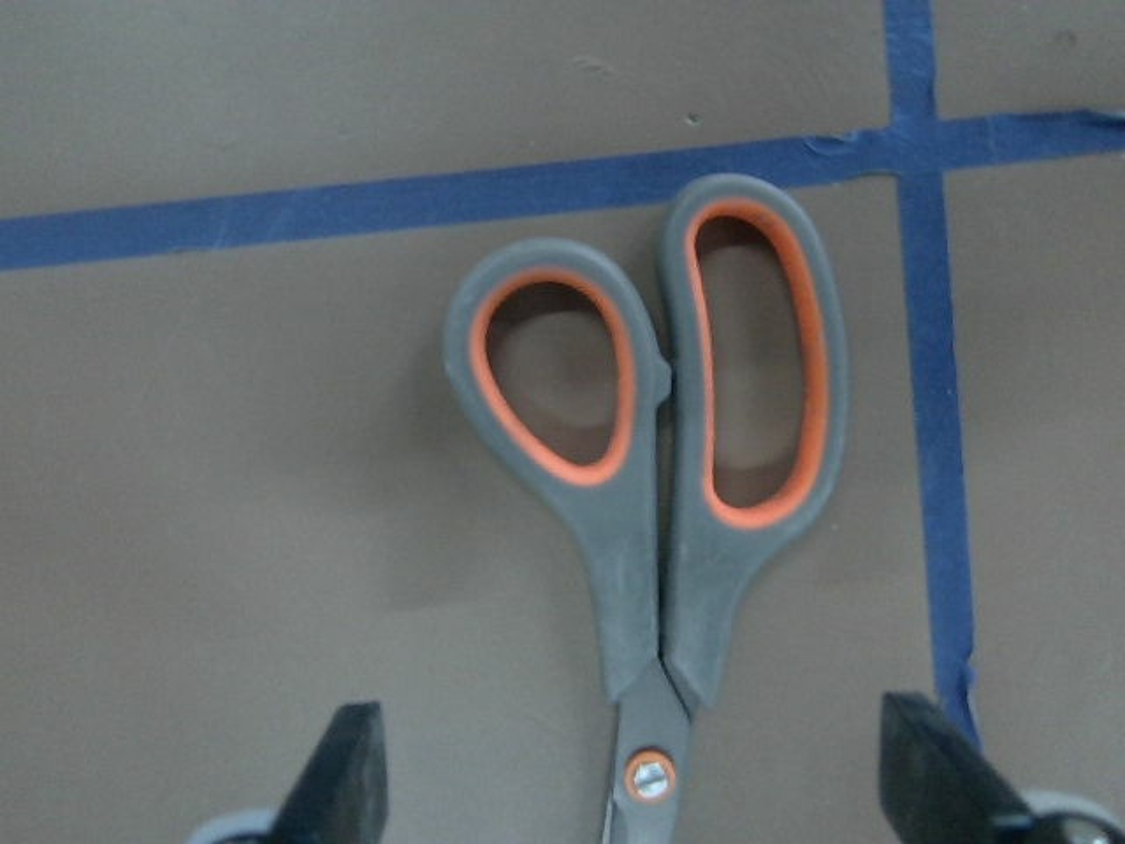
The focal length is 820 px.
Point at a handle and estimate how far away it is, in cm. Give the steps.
Position in the image: (721, 540)
Opposite edges: (678, 439), (843, 438)
Apparent span = √((843 − 678)² + (439 − 438)²) = 165 px
Real span ≈ 3.4 cm
Depth = focal length × real span / apparent span = 820 × 3.4 / 165 = 16.9 cm
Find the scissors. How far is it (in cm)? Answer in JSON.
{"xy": [665, 602], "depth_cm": 16.7}
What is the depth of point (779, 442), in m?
0.171
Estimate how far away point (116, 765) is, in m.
0.172
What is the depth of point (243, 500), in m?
0.168
